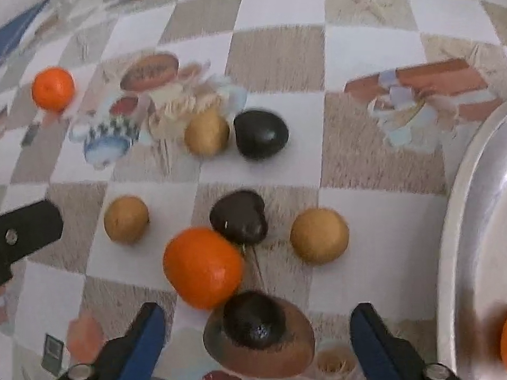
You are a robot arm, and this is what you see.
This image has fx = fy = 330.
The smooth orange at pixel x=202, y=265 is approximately 35 mm in width.
